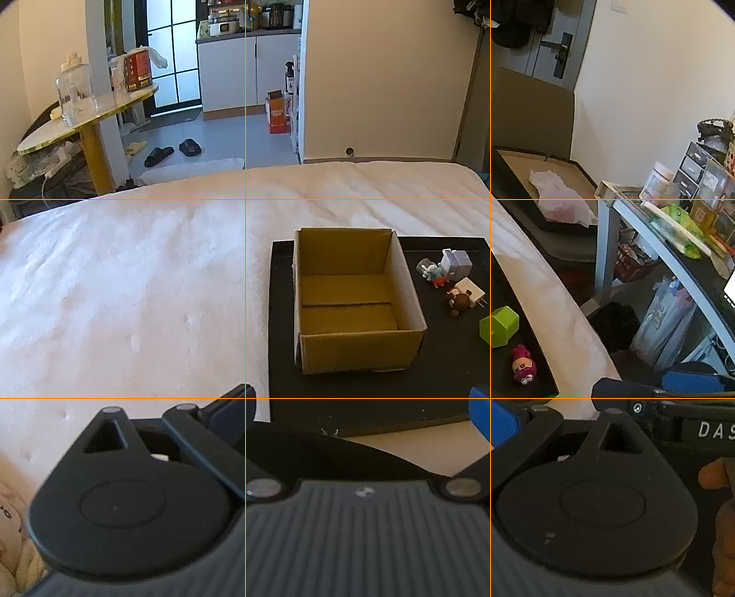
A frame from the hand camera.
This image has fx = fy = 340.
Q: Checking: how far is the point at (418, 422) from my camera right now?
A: 16.4 inches.
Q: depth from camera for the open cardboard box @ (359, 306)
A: 21.3 inches.
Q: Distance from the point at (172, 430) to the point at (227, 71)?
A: 123.0 inches.
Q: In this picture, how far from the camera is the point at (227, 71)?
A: 87.0 inches.
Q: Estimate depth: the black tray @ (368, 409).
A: 17.4 inches.
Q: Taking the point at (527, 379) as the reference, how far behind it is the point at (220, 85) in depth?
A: 71.6 inches.
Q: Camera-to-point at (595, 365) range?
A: 19.9 inches.
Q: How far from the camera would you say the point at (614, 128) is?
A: 32.4 inches.
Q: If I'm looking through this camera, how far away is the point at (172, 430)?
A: 3.0 inches.
